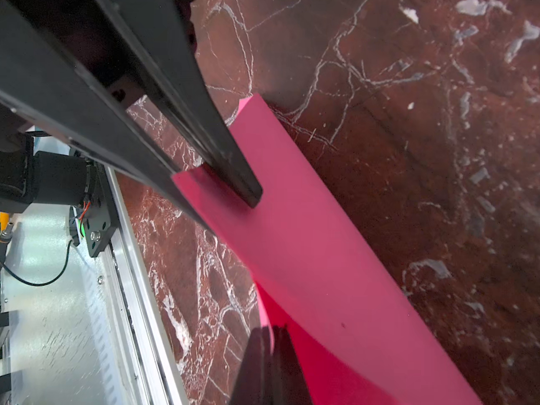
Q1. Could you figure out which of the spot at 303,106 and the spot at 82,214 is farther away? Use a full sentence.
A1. From the camera's viewpoint, the farther of the spot at 303,106 and the spot at 82,214 is the spot at 82,214.

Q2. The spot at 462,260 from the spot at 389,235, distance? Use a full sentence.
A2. As the crow flies, the spot at 462,260 to the spot at 389,235 is 3.2 centimetres.

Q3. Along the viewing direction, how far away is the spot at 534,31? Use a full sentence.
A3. From the lens, the spot at 534,31 is about 11.5 centimetres away.

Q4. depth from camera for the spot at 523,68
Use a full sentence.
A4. The z-distance from the camera to the spot at 523,68 is 11.7 centimetres.

